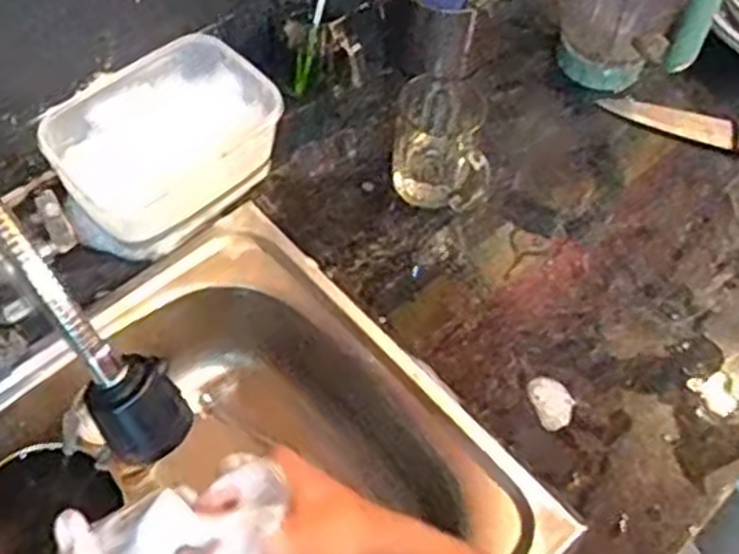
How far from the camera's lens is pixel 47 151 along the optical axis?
2.433 ft

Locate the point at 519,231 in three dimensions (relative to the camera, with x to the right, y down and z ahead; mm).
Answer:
(142, -44, 831)

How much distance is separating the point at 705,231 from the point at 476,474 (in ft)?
1.139

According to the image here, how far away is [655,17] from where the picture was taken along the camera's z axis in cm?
82.5

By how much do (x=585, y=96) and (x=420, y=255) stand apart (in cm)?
28.4

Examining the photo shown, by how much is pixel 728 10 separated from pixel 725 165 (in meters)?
0.173

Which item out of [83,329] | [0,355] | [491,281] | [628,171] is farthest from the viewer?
[628,171]

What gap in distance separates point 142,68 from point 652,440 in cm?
55.8

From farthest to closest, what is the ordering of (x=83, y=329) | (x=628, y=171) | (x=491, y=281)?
(x=628, y=171), (x=491, y=281), (x=83, y=329)

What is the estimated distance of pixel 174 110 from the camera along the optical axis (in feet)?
2.747

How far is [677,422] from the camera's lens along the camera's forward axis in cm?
73.7

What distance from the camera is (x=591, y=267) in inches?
32.16

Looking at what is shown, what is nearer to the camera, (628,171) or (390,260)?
(390,260)

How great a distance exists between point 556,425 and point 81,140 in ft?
1.594

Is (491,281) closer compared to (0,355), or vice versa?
(0,355)

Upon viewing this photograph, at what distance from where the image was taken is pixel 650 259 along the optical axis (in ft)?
2.714

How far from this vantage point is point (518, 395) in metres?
0.737

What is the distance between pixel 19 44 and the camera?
682 mm

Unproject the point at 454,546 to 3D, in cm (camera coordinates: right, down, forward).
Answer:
(4.6, 14.8, 49.4)

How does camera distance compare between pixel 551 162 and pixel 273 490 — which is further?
pixel 551 162

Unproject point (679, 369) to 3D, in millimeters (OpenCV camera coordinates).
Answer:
(263, 77, 762)

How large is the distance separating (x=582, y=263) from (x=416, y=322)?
17.4 cm

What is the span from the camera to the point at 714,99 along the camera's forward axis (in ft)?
3.075
